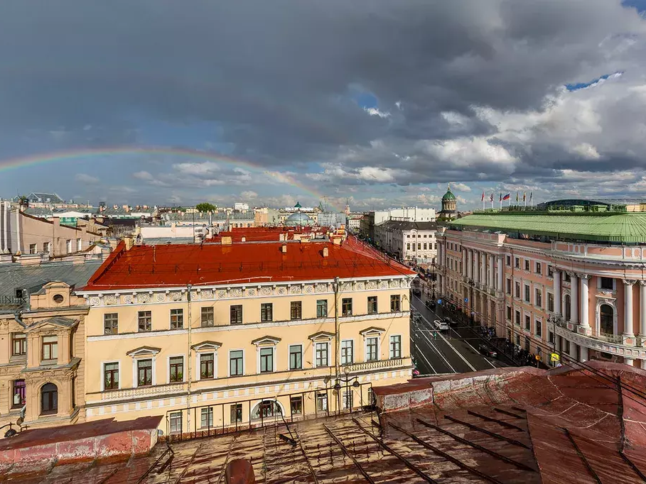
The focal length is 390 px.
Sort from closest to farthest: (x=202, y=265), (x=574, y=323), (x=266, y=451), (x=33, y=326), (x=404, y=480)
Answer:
(x=404, y=480) < (x=266, y=451) < (x=33, y=326) < (x=202, y=265) < (x=574, y=323)

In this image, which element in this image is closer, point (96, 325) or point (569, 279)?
point (96, 325)

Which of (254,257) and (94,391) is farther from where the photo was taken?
(254,257)

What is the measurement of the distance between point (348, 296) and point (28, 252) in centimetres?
3868

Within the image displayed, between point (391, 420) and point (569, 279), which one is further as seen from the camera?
point (569, 279)

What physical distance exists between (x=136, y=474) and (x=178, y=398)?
1569 centimetres

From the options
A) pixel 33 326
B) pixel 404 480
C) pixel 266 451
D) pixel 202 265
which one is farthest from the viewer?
pixel 202 265

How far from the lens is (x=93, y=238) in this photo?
5851cm

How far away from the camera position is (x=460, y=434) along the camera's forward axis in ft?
34.3

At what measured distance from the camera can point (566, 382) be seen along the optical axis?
12.6 m

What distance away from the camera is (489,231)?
2180 inches

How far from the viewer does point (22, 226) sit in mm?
44054

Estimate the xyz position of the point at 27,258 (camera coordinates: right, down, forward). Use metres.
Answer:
(-23.33, 1.34, 31.18)

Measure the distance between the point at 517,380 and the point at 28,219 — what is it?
170 ft

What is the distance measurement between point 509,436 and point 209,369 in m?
20.7

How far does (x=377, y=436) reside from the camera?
11.2m

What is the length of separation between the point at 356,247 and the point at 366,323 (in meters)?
17.3

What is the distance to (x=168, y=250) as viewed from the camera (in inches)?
1252

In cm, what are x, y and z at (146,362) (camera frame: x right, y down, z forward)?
(-1141, 783, 2538)

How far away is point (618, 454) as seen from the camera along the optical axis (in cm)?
777

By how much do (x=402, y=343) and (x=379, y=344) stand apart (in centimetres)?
178

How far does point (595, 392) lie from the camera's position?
11441 mm

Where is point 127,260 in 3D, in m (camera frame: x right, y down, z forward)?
(-14.58, 1.37, 29.28)
